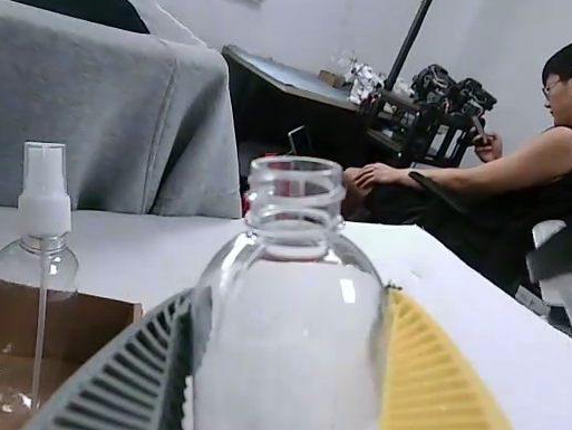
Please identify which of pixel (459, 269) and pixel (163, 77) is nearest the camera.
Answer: Pixel (163, 77).
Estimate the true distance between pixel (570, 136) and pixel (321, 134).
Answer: 0.94 m.
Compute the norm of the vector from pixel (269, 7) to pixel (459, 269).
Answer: 2.14 m.
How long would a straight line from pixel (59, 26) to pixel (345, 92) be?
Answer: 1.87 m.
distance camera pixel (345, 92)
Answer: 2.18 m.
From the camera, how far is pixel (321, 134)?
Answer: 2.03 m.
